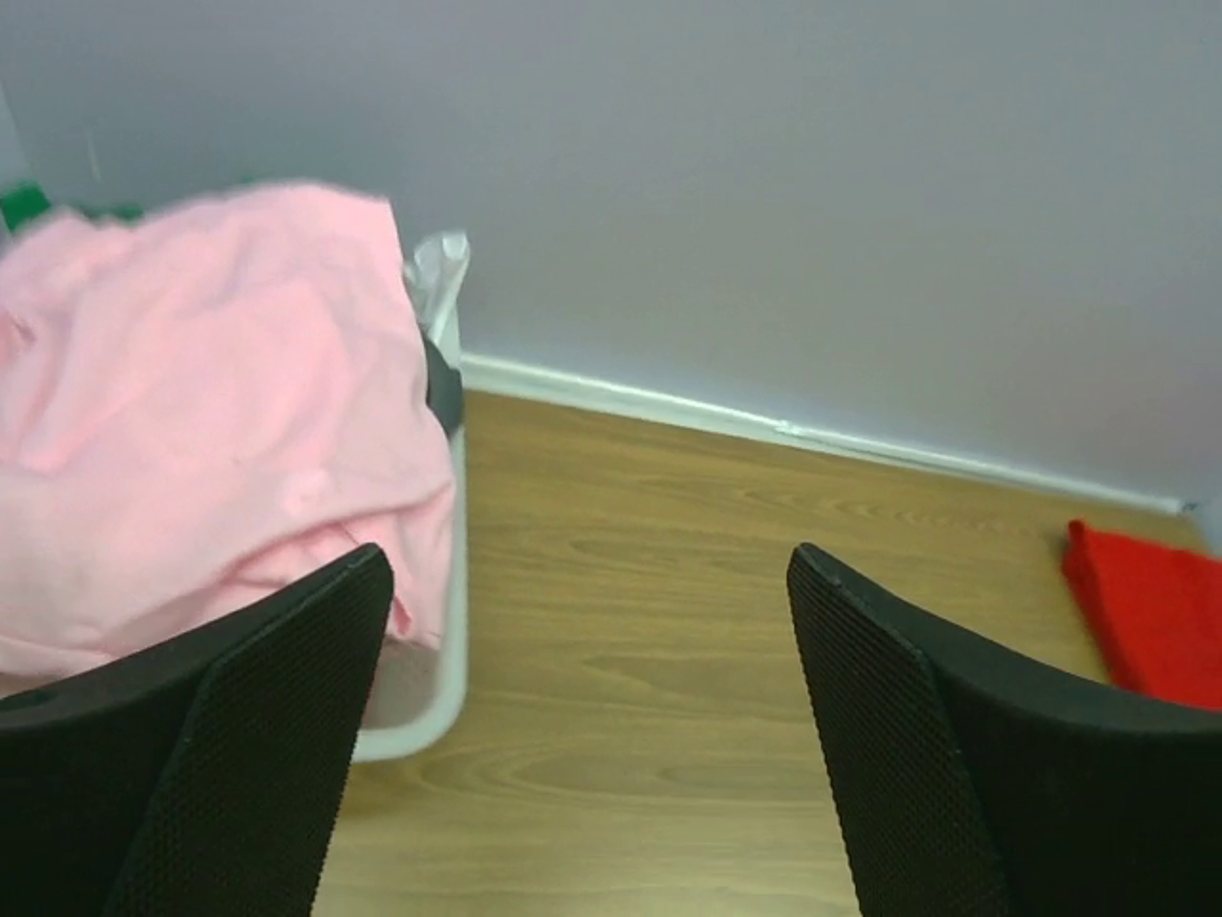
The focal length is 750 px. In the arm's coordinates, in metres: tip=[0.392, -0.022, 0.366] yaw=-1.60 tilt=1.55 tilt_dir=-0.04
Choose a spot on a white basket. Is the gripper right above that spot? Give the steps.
White basket: at (417, 696)
Where the gripper would land: (390, 880)
Error right in the picture ≈ -0.009 m, ignoring height (the point only appears right of the landing spot because of the viewpoint)
Error up in the picture ≈ 0.066 m
Picture right, in the arm's axes = (cos(yaw), sin(yaw)) = (cos(-1.60), sin(-1.60)) = (-0.029, -1.000)
Picture up, in the arm's axes = (-sin(yaw), cos(yaw)) = (1.000, -0.029)
Move = error right · picture right + error up · picture up = -0.009 · (-0.029, -1.000) + 0.066 · (1.000, -0.029) = (0.066, 0.007) m
Goal = tip + move = (0.392, -0.022) + (0.066, 0.007) = (0.458, -0.015) m
Length of the move = √(0.066² + 0.007²) = 0.066 m
Lined up (within 0.02 m)? 0.066 ≥ 0.02, so no
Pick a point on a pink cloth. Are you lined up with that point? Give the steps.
Pink cloth: at (218, 425)
Where the gripper would land: (390, 880)
Error right in the picture ≈ -0.118 m
Error up in the picture ≈ 0.141 m
Picture right, in the arm's axes = (cos(yaw), sin(yaw)) = (cos(-1.60), sin(-1.60)) = (-0.029, -1.000)
Picture up, in the arm's axes = (-sin(yaw), cos(yaw)) = (1.000, -0.029)
Move = error right · picture right + error up · picture up = -0.118 · (-0.029, -1.000) + 0.141 · (1.000, -0.029) = (0.144, 0.114) m
Goal = tip + move = (0.392, -0.022) + (0.144, 0.114) = (0.536, 0.092) m
Length of the move = √(0.144² + 0.114²) = 0.184 m
Lined up (within 0.02 m)? 0.184 ≥ 0.02, so no
